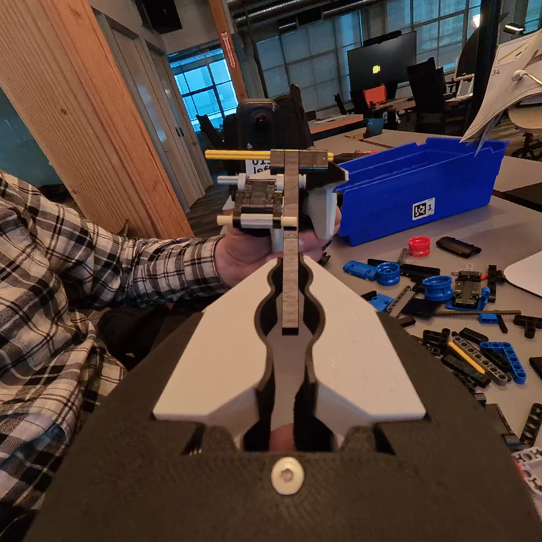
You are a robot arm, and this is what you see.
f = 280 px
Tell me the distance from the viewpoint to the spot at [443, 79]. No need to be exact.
That's 84 inches.
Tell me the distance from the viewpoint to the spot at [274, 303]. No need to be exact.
That's 4 inches.
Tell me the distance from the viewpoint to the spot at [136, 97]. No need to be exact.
That's 158 inches.
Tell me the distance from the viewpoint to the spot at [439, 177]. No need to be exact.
That's 17 inches.
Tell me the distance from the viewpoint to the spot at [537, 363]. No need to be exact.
That's 8 inches.
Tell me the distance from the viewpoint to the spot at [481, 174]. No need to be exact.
That's 17 inches.
